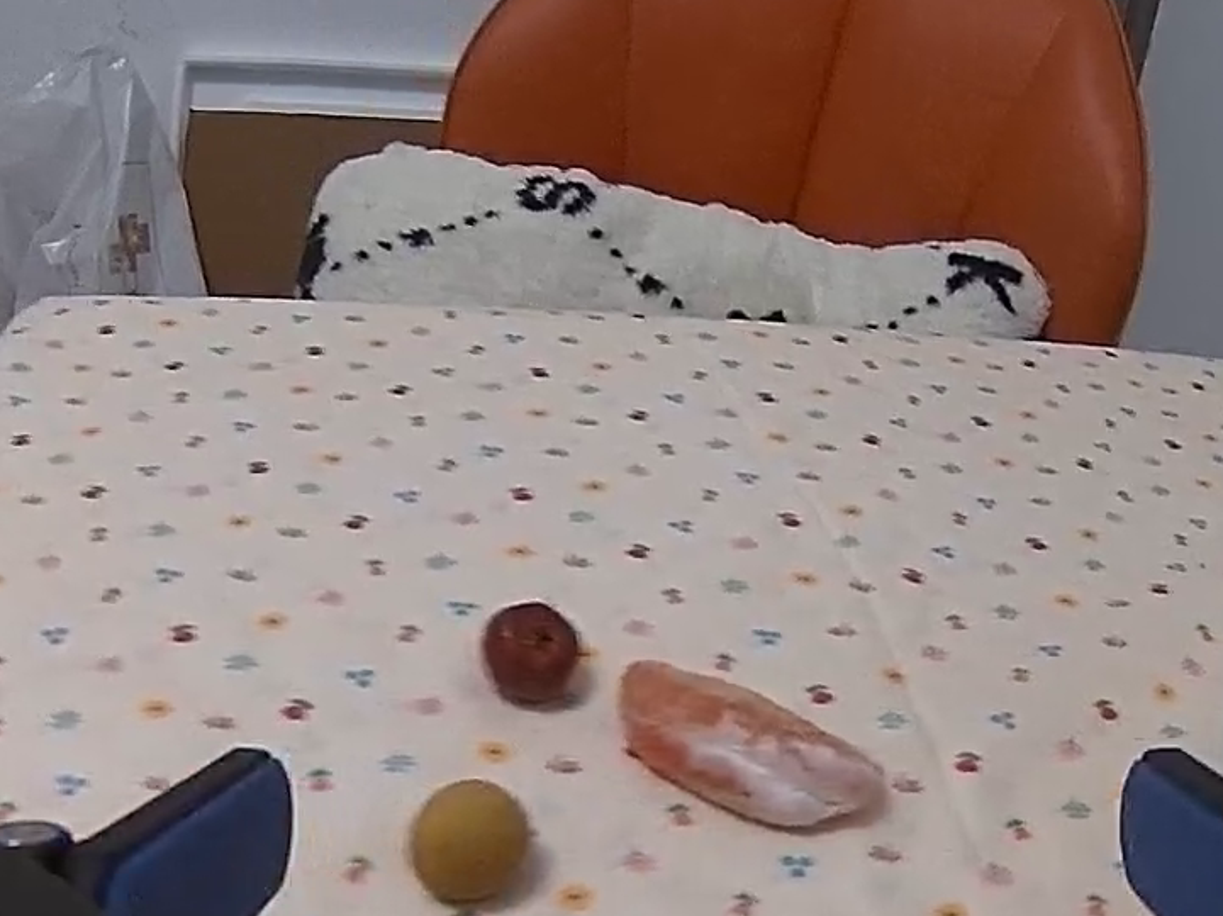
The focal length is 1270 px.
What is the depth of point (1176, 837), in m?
0.121
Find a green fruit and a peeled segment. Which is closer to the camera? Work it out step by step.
Green fruit: pixel (469, 842), depth: about 26.2 cm
Peeled segment: pixel (748, 765), depth: about 29.9 cm
Comparison: 26.2 < 29.9
Closer: green fruit
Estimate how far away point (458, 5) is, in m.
1.609
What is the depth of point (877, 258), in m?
0.797
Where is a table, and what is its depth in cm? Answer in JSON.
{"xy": [558, 448], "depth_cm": 44.3}
